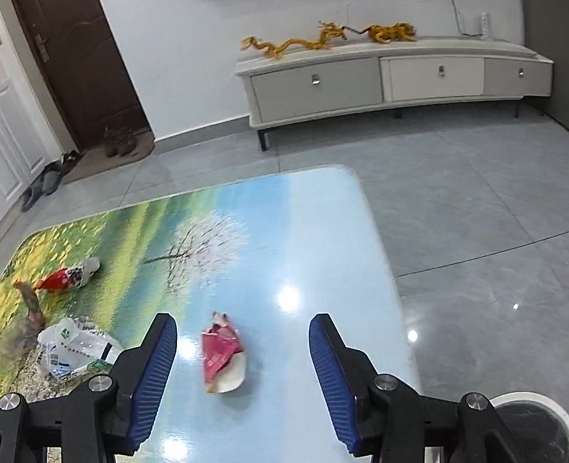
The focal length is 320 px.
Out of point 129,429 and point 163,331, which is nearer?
point 129,429

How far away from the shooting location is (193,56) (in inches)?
56.72

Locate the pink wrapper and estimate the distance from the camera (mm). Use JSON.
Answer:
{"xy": [222, 355], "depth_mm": 214}

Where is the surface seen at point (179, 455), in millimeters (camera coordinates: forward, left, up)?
(180, 70, -161)

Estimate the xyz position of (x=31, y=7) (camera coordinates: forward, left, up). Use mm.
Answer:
(1401, 1828, 1763)

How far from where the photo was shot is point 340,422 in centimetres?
8.0

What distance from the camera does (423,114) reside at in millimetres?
1553

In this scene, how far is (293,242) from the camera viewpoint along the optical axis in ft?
1.065

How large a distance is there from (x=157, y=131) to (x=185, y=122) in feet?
0.587

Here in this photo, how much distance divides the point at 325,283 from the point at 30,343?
0.343 meters

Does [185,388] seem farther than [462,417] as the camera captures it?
Yes

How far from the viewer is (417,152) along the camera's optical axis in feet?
4.226

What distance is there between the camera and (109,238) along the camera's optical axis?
15.60 inches

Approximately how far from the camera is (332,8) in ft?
4.342

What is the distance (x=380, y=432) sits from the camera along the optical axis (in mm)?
66

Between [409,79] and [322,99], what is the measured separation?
0.442 meters

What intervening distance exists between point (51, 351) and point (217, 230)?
0.222 metres

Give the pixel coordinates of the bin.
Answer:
(554,446)

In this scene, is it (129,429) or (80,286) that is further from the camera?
(80,286)
